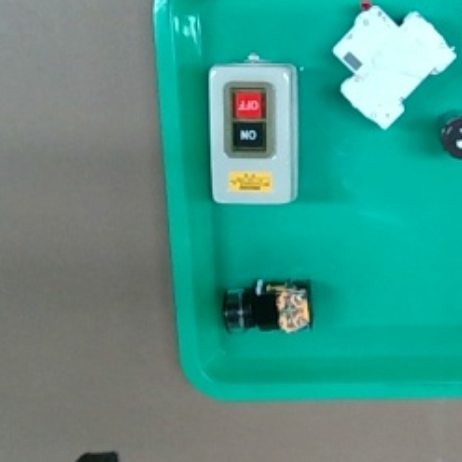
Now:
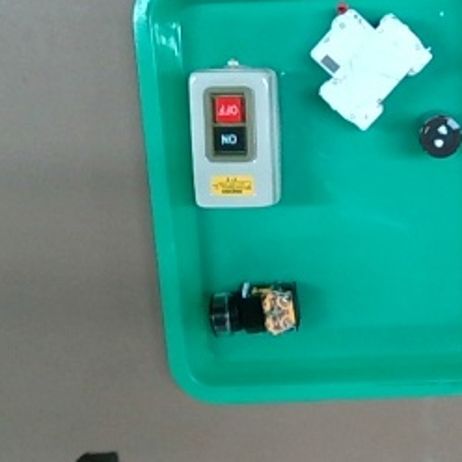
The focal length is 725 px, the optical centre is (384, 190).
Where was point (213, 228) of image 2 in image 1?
[229, 223]
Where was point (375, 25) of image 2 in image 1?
[399, 22]
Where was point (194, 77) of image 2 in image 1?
[215, 71]
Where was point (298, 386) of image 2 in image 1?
[310, 385]
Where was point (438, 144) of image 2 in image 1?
[460, 145]
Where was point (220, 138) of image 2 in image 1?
[240, 134]
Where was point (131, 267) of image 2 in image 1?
[143, 260]
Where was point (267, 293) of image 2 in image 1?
[281, 291]
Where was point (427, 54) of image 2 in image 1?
[451, 54]
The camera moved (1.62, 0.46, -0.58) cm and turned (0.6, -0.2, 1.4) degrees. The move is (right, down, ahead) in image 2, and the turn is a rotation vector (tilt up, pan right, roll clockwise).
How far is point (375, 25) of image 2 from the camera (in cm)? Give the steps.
Same point in image 1: (399, 22)
Lens distortion: small
Corrected for the turn = (399, 22) rotated by (-0.6, 0.2, -1.4) degrees = (397, 30)
Disparity in x = 397 - 375 = 22 px
Pixels from centre = 397 - 384 = 13 px
Depth = (focal length · move right - pixels from centre · move ahead) / disparity = (725 · 1.62 - 13 · (-0.58)) / 22 = (1174.5 - (-7.54)) / 22 = 1182.04 / 22 = 53.7 cm
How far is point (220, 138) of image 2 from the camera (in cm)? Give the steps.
Same point in image 1: (240, 134)
Lens distortion: small
Corrected for the turn = (240, 134) rotated by (-0.6, 0.2, -1.4) degrees = (242, 145)
Disparity in x = 242 - 220 = 22 px
Pixels from centre = 242 - 384 = -142 px
Depth = (focal length · move right - pixels from centre · move ahead) / disparity = (725 · 1.62 - (-142) · (-0.58)) / 22 = (1174.5 - 82.36) / 22 = 1092.14 / 22 = 49.6 cm
